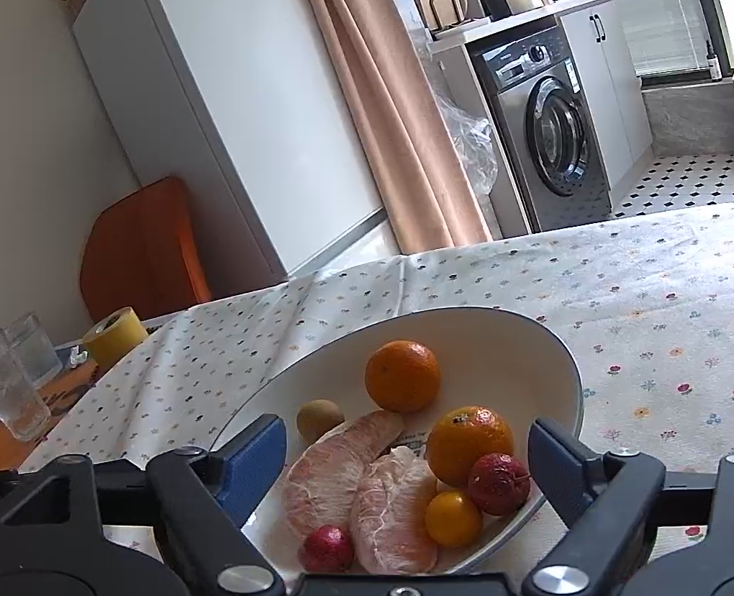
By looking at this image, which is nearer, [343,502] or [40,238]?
[343,502]

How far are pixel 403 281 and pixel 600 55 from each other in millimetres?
2060

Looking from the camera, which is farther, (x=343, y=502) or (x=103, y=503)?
(x=343, y=502)

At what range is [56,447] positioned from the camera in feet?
1.530

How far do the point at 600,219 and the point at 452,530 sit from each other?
6.527 feet

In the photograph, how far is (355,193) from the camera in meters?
1.248

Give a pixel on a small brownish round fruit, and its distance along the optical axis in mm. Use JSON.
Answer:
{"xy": [319, 419], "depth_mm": 306}

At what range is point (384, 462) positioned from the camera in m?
0.246

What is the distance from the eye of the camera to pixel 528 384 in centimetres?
26.0

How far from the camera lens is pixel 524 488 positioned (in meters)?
0.200

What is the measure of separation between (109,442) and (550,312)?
394 mm

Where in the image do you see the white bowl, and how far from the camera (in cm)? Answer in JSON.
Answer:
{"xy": [562, 376], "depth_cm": 23.5}

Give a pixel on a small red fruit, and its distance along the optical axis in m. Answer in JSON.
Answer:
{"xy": [326, 548], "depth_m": 0.213}

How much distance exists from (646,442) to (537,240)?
10.41 inches

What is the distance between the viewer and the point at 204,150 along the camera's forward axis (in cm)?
107.9

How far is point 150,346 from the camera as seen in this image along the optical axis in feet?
1.974

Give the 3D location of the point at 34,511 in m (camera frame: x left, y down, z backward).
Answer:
(0.057, 0.035, -0.072)

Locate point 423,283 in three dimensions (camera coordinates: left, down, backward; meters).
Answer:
(-0.049, -0.013, -0.466)

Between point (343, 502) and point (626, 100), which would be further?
point (626, 100)

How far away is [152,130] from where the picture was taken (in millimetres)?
1187
